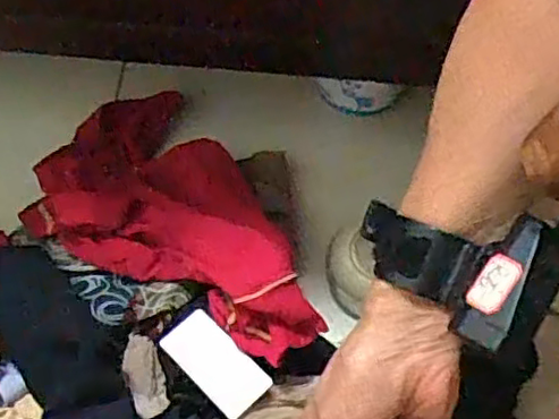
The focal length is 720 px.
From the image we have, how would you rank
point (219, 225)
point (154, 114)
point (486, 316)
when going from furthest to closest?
point (154, 114)
point (219, 225)
point (486, 316)

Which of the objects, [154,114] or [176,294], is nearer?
[176,294]

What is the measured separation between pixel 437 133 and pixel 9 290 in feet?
1.191

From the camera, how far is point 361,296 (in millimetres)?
592

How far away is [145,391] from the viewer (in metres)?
0.549

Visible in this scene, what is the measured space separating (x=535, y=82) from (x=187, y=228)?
28.6cm

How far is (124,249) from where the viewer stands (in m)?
0.555

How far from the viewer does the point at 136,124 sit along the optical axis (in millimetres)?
679

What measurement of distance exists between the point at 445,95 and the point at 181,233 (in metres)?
0.250

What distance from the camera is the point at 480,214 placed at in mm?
372

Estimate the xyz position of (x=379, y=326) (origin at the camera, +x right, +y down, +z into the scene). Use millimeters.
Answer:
(53, 62, 382)

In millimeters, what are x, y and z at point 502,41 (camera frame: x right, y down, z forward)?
(109, -82, 355)

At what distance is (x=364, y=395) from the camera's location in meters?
0.374

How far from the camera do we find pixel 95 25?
21.21 inches

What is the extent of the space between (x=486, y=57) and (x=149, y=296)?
0.318 meters

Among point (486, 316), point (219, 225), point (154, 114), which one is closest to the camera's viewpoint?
point (486, 316)

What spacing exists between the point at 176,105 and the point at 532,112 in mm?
409

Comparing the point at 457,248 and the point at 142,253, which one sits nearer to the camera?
the point at 457,248

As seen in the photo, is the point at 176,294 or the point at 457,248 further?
the point at 176,294

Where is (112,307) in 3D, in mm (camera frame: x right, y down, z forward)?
(-130, 77, 554)

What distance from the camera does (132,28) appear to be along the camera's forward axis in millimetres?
536

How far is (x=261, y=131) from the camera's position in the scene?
72.2 centimetres

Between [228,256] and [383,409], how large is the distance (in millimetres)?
184
